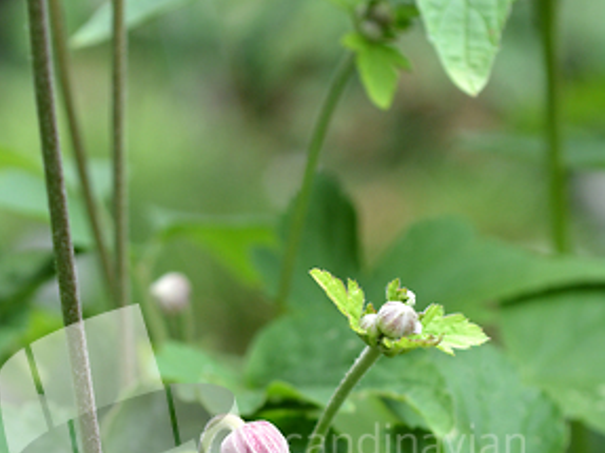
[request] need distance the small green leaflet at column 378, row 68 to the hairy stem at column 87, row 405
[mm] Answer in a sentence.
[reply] The real-world distance between the small green leaflet at column 378, row 68 and the hairy stem at column 87, row 405 is approximately 159 mm.
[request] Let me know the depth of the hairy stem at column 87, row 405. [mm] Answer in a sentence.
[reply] In camera coordinates, the hairy stem at column 87, row 405 has a depth of 332 mm.
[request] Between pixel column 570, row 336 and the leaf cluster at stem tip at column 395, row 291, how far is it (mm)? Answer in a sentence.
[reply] The actual distance between the leaf cluster at stem tip at column 395, row 291 and pixel column 570, row 336 is close to 184 mm.
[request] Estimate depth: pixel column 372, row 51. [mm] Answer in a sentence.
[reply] The camera depth at pixel column 372, row 51 is 428 mm.
